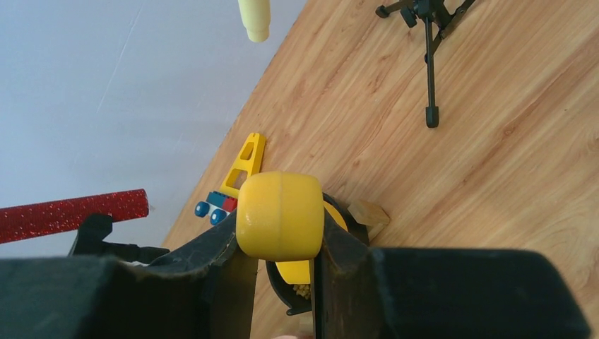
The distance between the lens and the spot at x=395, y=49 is 377 mm.
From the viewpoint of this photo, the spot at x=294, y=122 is 490 mm away.
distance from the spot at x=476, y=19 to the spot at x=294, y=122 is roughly 273 mm
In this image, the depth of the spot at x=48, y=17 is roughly 433 mm.
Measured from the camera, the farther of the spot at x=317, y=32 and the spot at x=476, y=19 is the spot at x=317, y=32.
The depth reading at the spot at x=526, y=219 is 233 mm.
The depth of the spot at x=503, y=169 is 254 mm.
